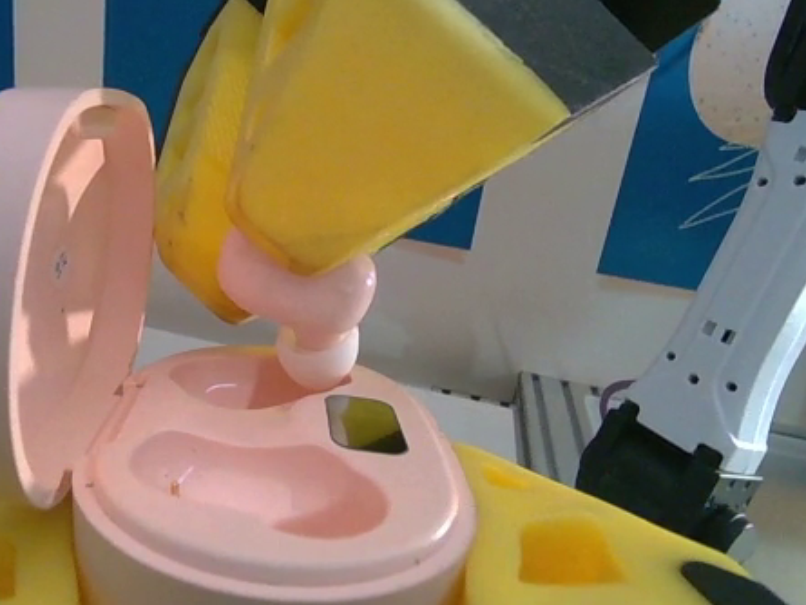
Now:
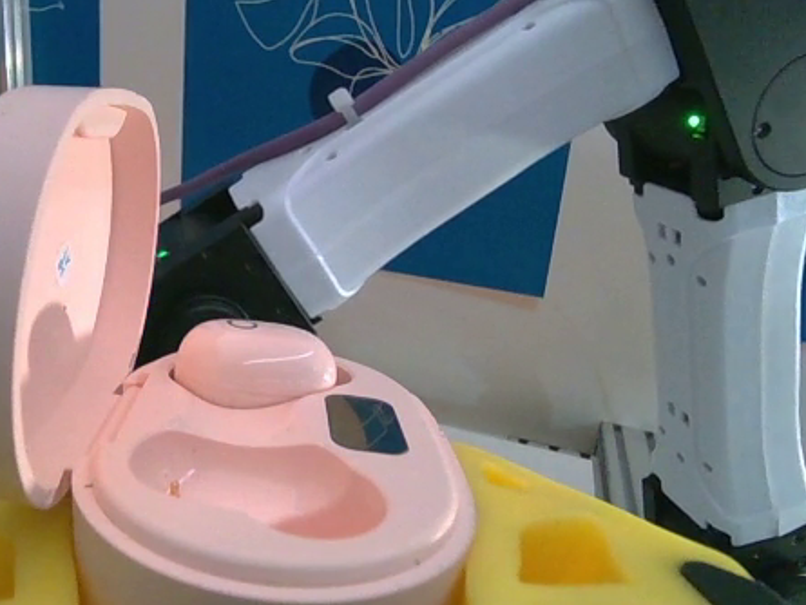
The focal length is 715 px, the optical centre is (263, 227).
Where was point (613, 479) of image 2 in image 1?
[531, 426]
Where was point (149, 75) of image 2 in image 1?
[67, 10]
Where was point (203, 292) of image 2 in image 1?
hidden
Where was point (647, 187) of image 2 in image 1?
moved
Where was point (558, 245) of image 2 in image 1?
[486, 198]
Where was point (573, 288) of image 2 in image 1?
[498, 241]
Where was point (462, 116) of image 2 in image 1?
hidden
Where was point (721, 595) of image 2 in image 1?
on the gripper
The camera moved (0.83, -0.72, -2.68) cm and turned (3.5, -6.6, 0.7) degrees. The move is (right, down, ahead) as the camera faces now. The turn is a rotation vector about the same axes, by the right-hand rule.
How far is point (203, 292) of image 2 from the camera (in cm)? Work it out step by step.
Same point in image 1: hidden, so can't triangulate
Depth by eye: about 26.8 cm
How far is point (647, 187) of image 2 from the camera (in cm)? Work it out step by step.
Same point in image 1: it moved, so can't triangulate
Depth by eye: about 34.4 cm
